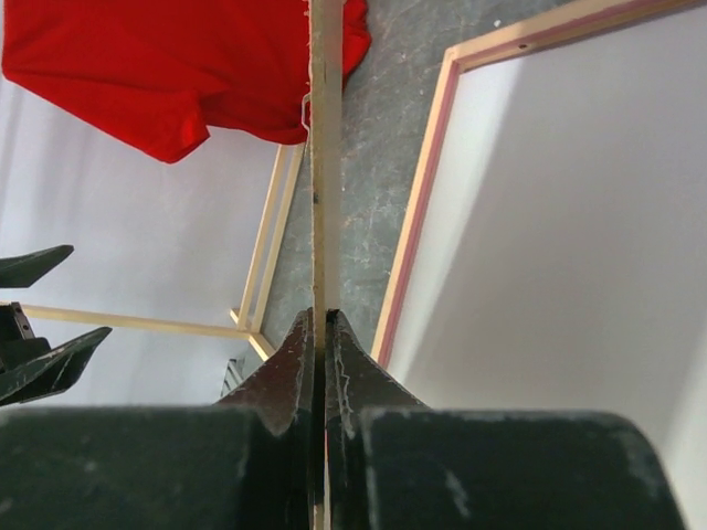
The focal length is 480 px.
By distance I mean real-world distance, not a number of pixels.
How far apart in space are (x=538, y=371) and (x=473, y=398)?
6.8 centimetres

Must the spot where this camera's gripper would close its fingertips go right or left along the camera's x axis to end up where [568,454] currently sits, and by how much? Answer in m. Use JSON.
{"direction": "right", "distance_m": 0.024}

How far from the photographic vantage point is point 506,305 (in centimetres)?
38.5

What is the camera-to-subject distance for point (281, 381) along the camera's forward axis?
8.8 cm

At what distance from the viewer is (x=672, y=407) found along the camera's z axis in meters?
0.27

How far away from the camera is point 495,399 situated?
37.7 cm

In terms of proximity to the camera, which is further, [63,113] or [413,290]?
[63,113]

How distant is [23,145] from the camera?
732mm

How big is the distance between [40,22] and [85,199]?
311mm

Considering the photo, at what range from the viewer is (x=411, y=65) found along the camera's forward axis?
570 mm

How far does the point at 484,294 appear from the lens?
0.41 meters

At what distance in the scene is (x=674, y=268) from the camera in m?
0.28

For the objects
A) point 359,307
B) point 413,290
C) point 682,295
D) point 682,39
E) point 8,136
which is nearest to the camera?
point 682,295

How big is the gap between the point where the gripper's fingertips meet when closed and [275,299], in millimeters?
679

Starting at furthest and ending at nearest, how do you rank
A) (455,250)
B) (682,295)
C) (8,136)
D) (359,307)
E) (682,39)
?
(8,136) > (359,307) > (455,250) > (682,39) > (682,295)

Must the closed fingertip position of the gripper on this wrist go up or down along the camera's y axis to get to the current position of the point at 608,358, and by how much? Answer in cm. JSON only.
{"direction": "down", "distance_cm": 4.1}

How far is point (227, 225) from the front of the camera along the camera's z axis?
2.987ft

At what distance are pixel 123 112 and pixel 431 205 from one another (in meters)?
0.39

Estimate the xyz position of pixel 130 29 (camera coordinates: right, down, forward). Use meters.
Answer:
(-0.291, -0.309, 0.606)

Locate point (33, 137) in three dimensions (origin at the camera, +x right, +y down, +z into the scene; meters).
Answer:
(-0.515, -0.206, 0.736)

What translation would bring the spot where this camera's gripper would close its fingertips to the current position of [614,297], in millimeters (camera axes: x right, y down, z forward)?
(175, 3, 162)

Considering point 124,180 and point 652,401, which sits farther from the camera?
point 124,180

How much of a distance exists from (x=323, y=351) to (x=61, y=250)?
0.43 metres

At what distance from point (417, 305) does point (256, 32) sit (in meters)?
0.53

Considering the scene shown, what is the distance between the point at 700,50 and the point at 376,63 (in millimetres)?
422

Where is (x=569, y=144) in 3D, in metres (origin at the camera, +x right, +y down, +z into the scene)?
(0.159, -0.089, 0.361)

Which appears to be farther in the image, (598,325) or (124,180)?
(124,180)
